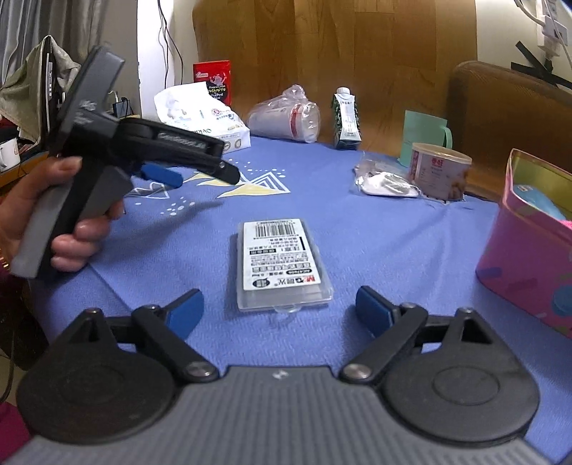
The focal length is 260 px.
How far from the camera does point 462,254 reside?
18.1 centimetres

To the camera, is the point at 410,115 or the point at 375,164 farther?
the point at 410,115

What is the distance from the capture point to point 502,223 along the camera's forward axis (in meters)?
0.13

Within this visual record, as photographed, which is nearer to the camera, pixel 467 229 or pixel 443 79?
pixel 467 229

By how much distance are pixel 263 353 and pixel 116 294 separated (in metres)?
0.11

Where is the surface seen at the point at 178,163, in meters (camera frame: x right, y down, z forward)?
(-0.071, -0.047, 0.177)

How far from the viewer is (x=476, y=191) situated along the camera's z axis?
297mm

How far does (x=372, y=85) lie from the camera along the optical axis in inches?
18.90

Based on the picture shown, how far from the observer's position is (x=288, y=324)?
0.446 feet

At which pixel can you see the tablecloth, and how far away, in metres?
(375,243), 0.198 metres

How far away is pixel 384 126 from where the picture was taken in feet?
1.66

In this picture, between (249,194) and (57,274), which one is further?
(249,194)

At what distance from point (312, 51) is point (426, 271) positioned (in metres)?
0.56

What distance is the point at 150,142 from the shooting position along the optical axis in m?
0.15

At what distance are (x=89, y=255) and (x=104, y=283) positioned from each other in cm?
3.1

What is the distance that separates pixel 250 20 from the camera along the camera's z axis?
1.773 ft

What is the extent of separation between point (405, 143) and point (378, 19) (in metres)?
0.28

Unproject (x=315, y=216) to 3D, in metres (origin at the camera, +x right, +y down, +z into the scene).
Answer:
(0.034, -0.011, 0.237)
